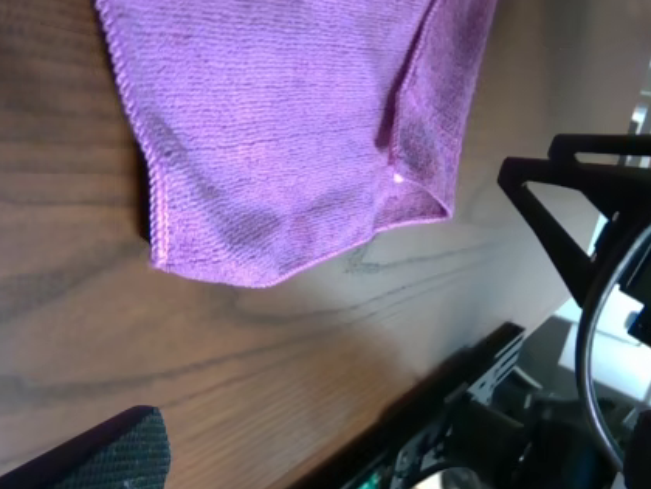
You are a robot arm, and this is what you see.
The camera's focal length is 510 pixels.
Is the purple cloth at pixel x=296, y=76 on the left or right of the gripper as seen in the photo?
=> left
how far ahead of the gripper tips is the purple cloth along its axis
[inches] Roughly is fine.
=> 6
Based on the hand-eye camera, up or down to aim at the purple cloth?
=> up
